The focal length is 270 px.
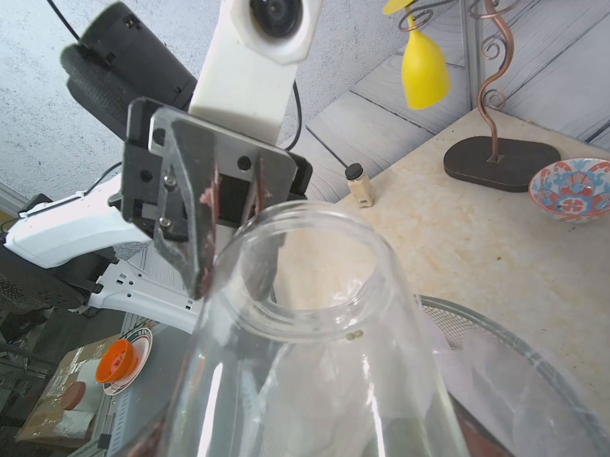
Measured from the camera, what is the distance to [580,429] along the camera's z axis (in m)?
0.13

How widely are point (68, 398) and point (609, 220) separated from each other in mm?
1398

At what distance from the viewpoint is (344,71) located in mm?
609

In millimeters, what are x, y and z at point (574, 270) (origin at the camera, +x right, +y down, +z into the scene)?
(408, 60, 382)

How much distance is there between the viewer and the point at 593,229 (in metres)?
0.40

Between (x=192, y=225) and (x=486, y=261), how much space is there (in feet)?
1.67

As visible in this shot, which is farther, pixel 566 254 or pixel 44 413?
pixel 44 413

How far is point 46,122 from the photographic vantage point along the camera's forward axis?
511 millimetres

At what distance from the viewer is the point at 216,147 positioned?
0.13 m

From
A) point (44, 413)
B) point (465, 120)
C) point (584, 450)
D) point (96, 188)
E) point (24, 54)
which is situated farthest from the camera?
point (44, 413)

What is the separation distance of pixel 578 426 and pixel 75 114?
29.26 inches

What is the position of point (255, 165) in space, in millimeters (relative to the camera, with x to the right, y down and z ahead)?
(-28, -32, 154)

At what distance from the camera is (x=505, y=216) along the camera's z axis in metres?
0.49

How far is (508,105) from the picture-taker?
2.062 feet

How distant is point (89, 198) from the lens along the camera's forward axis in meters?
0.29

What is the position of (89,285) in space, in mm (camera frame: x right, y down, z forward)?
(-269, 67, 337)

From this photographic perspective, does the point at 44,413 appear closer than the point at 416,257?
No

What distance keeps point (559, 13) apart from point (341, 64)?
1.254 ft

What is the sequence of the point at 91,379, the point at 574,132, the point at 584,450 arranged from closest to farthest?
the point at 584,450 < the point at 574,132 < the point at 91,379

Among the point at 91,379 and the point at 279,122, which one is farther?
the point at 91,379

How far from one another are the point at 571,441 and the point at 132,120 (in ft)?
0.92

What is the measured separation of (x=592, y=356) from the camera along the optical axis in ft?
1.04

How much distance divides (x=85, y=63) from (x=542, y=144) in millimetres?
696
